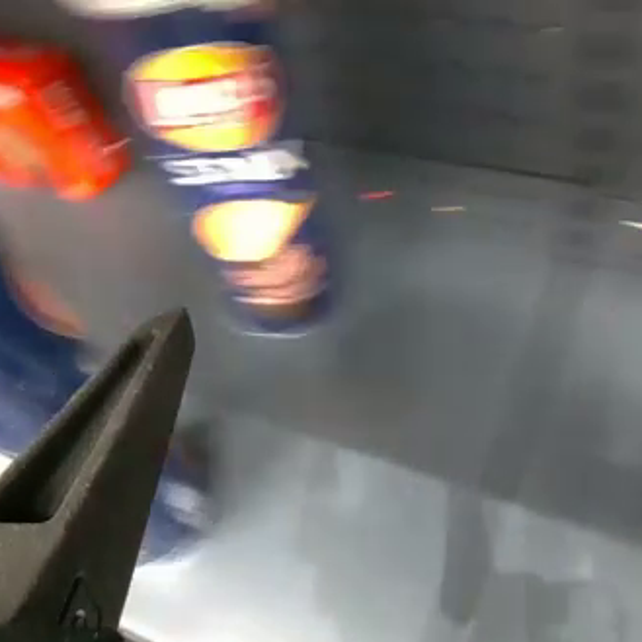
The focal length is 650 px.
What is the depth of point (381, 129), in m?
0.39
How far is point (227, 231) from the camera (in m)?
0.34
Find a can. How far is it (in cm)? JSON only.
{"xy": [190, 47], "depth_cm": 25.9}
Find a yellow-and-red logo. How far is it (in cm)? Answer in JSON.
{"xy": [207, 96], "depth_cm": 27.2}
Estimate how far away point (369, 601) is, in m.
0.31
